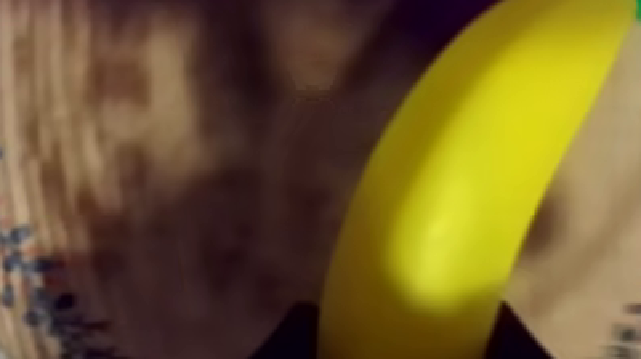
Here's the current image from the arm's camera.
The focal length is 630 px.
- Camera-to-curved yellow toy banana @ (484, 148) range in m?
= 0.101
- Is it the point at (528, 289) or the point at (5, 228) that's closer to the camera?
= point at (5, 228)
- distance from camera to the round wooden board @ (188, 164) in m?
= 0.176
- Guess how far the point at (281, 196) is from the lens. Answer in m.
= 0.181
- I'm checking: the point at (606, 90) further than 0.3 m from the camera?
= nope
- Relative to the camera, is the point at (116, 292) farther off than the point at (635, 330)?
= nope
